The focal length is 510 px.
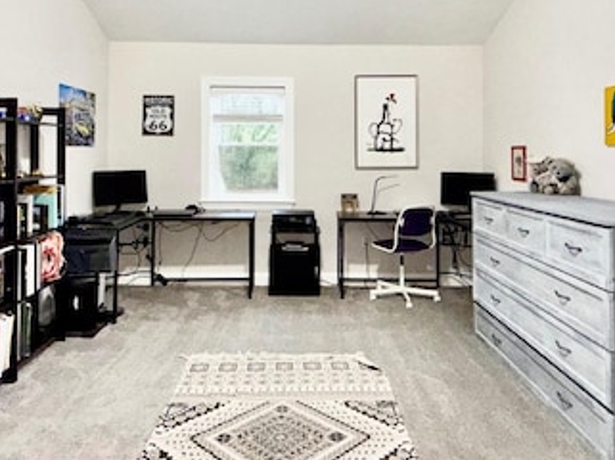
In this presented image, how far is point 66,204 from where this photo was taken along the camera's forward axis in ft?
13.1

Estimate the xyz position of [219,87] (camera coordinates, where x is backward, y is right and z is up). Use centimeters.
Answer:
(-511, -91, 150)

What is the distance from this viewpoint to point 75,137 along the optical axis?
171 inches

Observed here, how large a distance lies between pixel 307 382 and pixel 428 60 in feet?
11.5

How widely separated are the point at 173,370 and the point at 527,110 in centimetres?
336

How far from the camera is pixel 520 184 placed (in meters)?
4.51

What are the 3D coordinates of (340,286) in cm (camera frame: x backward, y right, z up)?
(-493, 30, -47)

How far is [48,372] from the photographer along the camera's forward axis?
10.6ft

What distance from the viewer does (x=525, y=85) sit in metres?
4.21

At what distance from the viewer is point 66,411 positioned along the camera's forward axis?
279 centimetres

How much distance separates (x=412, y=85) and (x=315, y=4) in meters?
1.37

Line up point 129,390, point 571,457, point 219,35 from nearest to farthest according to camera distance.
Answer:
1. point 571,457
2. point 129,390
3. point 219,35

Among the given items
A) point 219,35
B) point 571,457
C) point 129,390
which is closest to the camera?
point 571,457

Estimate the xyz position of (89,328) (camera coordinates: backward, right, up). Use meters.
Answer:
(-3.88, -1.59, -0.68)

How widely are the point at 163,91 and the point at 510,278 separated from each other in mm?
3684

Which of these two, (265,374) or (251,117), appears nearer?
(265,374)

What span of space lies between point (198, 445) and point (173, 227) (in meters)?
3.03

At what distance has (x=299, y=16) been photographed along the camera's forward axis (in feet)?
14.8

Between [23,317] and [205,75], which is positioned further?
[205,75]

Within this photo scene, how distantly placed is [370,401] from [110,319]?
225cm

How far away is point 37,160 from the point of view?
11.4ft

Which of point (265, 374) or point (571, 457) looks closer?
point (571, 457)

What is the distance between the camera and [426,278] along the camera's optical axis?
5.38 meters
